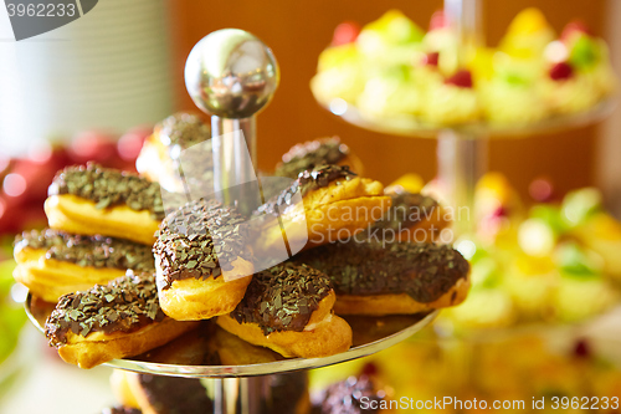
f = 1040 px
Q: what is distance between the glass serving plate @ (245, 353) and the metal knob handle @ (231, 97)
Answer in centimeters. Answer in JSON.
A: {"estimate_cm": 14.0}
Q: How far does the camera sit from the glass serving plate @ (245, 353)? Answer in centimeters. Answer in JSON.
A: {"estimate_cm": 56.5}
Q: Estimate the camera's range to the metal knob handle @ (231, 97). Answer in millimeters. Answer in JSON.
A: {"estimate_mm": 574}
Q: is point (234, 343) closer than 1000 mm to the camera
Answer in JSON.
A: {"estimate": true}
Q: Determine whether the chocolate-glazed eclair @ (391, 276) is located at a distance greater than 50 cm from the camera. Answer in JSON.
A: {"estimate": true}
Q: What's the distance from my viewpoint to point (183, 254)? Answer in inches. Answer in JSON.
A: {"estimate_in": 21.3}
